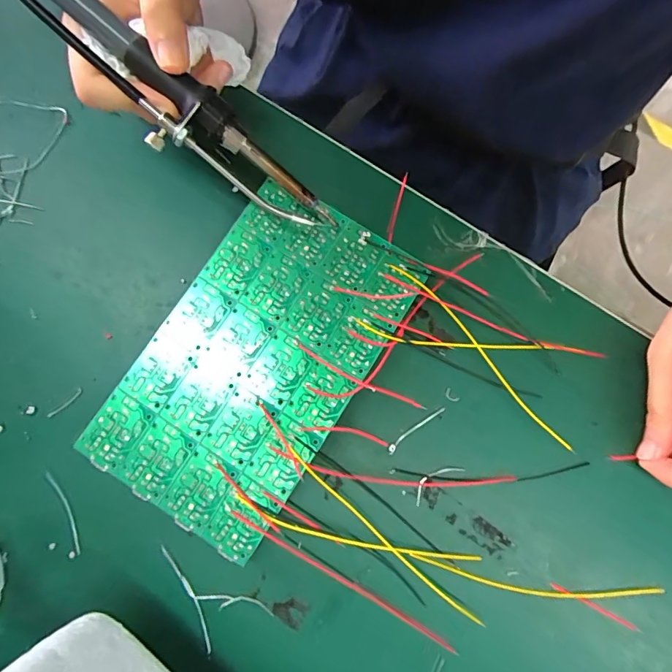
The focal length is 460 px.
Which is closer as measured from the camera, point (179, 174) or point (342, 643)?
point (342, 643)

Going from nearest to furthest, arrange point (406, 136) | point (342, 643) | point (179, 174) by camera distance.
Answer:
1. point (342, 643)
2. point (179, 174)
3. point (406, 136)

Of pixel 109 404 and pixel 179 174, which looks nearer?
pixel 109 404

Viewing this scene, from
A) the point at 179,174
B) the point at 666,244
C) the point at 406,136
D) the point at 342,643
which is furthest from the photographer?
the point at 666,244

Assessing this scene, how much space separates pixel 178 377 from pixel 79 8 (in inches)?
6.75

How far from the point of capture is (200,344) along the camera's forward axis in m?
0.235

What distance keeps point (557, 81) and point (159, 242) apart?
0.246m

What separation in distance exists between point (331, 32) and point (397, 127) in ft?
0.362

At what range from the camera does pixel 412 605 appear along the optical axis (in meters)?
0.225

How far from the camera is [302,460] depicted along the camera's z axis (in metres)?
0.224

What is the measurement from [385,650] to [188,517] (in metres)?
0.115

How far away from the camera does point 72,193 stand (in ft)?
0.878

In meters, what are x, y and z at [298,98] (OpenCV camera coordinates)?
(-0.035, -0.220, 0.421)

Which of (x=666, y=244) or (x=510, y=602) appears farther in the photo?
(x=666, y=244)

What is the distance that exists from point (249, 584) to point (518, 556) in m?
0.135

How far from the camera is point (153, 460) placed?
0.225 m

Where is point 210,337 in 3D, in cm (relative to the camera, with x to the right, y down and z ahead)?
(-6.5, 0.1, 23.6)

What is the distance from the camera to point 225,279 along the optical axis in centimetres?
24.1

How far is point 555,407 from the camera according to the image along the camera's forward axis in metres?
0.241

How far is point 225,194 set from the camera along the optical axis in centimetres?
26.3

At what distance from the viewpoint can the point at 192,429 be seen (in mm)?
227

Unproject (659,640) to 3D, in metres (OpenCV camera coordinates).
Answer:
(0.159, 0.149, 0.224)

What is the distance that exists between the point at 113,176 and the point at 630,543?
34.4 cm
